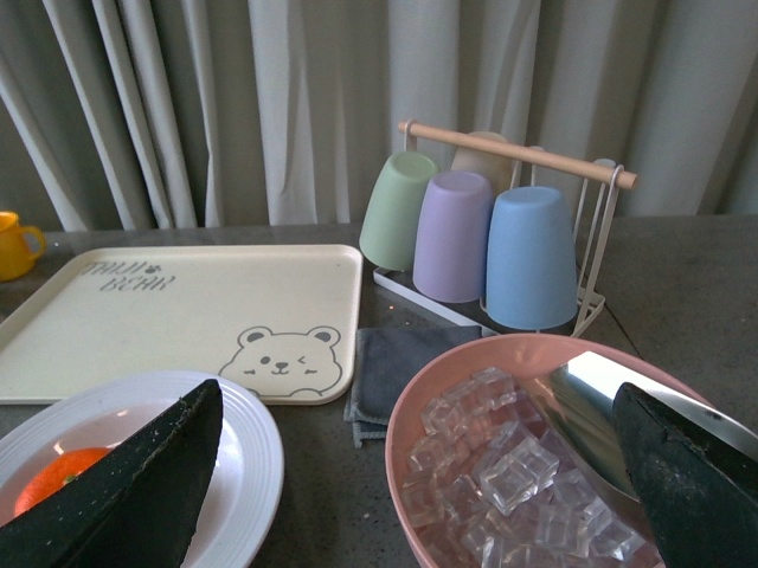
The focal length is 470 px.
**Question:** If a crop mistakenly cut the orange at pixel [69, 464] out of the photo, which half was removed, right or left?
**Answer:** Left.

**Question:** Of the two sideways gaps around the orange at pixel [69, 464], is the gap to the left border the larger one?
**Answer:** No.

